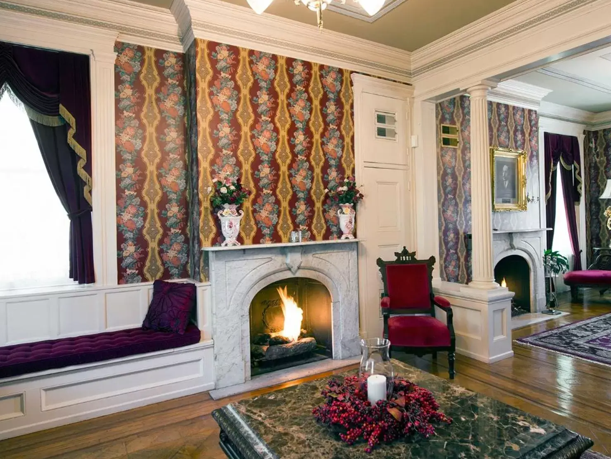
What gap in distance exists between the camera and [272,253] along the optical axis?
399 cm

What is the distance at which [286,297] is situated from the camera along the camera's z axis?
4582 mm

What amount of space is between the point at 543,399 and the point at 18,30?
528 centimetres

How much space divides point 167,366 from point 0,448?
114 cm

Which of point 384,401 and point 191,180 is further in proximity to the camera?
point 191,180

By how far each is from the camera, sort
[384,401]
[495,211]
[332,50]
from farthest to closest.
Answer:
[495,211] → [332,50] → [384,401]

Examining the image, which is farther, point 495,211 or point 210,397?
point 495,211

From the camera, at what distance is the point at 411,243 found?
500 centimetres

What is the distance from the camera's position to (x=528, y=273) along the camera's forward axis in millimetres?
6325

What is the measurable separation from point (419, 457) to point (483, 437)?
1.06 feet

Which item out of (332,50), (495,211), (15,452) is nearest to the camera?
(15,452)

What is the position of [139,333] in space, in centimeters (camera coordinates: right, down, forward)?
(-143, 90, 361)

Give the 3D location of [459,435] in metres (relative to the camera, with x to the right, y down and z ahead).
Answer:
(0.66, 0.88, 1.75)

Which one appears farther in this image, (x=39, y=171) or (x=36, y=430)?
(x=39, y=171)

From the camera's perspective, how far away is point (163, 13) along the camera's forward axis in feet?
12.5

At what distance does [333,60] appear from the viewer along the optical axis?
174 inches

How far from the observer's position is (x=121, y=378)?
131 inches

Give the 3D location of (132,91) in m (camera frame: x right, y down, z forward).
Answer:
(-1.61, -1.29, 3.82)

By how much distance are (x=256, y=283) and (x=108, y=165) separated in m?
1.72

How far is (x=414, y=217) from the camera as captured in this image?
16.5ft

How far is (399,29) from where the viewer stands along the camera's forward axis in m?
4.21

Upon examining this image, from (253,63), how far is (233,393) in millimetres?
3075

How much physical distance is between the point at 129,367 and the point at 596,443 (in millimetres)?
3404
